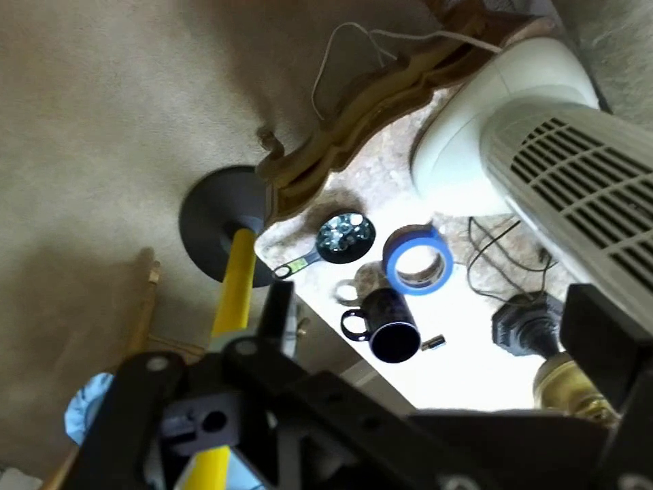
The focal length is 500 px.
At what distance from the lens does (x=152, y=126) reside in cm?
122.5

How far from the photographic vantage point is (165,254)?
4.574 ft

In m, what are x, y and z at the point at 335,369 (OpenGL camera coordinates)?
(0.027, -0.406, -1.628)

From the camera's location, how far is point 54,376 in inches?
61.51

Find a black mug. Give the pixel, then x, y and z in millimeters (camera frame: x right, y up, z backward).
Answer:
[392, 333], at (108, -144, -810)

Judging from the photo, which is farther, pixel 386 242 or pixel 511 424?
pixel 386 242

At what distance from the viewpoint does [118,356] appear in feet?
5.058

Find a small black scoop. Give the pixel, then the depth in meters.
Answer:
[345,239], 0.765 meters

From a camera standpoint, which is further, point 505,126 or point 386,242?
point 386,242

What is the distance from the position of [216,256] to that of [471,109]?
891 millimetres

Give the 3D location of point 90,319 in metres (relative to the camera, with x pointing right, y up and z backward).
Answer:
(-0.696, -0.220, -1.478)

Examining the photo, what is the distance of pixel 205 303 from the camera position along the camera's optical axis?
4.847ft

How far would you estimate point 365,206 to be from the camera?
753mm

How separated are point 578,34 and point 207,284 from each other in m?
1.122

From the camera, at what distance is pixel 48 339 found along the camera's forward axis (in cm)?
150.3

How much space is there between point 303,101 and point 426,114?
1.927 ft

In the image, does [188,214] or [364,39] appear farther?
[188,214]

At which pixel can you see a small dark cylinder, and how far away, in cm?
(434, 343), 87.5 cm

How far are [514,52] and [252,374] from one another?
66.6cm

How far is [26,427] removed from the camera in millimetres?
1648
